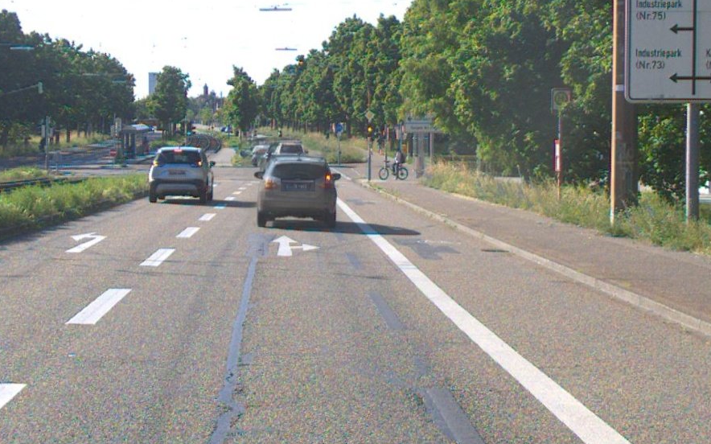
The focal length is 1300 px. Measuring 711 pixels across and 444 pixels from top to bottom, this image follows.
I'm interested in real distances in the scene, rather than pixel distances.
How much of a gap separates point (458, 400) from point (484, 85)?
106 ft

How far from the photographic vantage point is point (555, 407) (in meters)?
7.98

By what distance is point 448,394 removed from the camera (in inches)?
324

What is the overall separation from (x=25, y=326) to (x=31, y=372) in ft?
7.63

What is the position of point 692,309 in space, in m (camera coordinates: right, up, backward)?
(3.25, -0.80, -12.61)

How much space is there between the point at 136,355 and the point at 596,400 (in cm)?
340

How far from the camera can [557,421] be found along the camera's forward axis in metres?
7.50

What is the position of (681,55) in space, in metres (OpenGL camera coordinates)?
(5.67, 2.77, -22.52)

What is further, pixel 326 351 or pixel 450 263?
pixel 450 263

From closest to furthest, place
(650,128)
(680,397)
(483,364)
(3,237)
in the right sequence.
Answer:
1. (680,397)
2. (483,364)
3. (3,237)
4. (650,128)

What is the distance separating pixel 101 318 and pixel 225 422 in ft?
16.1

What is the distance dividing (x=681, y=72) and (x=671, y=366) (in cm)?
1382

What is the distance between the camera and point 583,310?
13.1 metres

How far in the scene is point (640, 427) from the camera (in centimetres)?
736

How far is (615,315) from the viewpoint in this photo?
497 inches

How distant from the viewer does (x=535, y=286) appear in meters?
15.4

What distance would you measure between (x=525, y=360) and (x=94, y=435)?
3.80 metres

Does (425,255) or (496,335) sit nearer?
(496,335)

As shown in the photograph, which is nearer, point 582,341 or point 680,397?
point 680,397

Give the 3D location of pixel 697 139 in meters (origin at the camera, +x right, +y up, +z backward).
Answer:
(7.08, 1.63, -26.86)

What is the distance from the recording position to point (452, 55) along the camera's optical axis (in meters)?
43.4

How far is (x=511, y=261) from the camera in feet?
63.3

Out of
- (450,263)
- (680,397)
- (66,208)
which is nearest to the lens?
(680,397)
